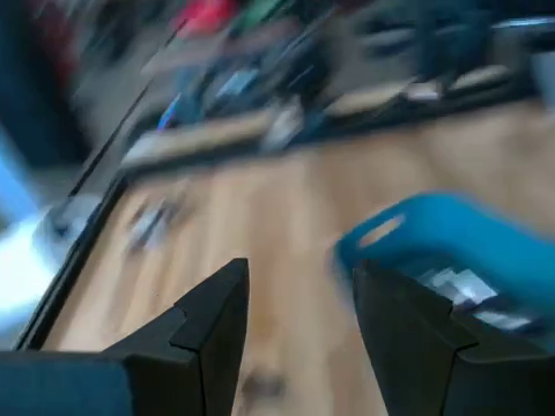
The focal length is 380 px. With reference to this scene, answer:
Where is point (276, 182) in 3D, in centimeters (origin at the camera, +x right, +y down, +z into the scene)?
(-0.1, -4.1, 59.3)

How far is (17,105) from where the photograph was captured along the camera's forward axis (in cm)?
261.0

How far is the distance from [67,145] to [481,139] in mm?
3089

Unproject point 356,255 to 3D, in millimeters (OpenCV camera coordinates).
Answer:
(77, 47, 364)

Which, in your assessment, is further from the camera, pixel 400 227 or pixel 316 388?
pixel 400 227

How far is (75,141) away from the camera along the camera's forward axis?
3.02 meters

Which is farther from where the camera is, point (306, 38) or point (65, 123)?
point (65, 123)

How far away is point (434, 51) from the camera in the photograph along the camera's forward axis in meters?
0.35

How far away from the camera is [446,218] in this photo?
0.37 m

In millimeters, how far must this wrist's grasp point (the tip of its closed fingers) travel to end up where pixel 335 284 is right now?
307

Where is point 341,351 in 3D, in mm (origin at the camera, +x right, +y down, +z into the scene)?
(58, 131, 341)

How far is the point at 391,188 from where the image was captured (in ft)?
1.69

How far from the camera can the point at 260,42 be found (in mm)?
1551

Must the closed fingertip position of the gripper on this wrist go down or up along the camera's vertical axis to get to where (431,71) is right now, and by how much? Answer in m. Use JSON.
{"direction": "up", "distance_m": 0.149}

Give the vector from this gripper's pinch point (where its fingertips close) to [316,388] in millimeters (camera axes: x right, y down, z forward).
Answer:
(25, 135, 210)

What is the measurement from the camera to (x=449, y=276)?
0.37m

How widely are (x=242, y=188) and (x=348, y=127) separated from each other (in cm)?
21.4

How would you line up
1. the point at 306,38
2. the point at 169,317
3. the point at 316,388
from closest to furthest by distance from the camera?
the point at 169,317 < the point at 316,388 < the point at 306,38

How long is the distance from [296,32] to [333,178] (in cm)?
22.8

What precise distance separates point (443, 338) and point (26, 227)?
1.24 m

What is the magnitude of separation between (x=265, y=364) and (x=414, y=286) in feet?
0.97

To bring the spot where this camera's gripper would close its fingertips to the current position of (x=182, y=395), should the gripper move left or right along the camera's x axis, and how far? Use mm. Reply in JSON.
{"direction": "left", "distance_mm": 21}

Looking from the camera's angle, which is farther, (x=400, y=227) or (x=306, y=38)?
(x=306, y=38)

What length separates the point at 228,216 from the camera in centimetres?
54.7

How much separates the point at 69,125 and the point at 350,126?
2.98 meters

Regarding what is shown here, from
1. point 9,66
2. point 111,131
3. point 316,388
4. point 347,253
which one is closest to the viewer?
point 316,388

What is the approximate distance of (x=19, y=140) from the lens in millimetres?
2783
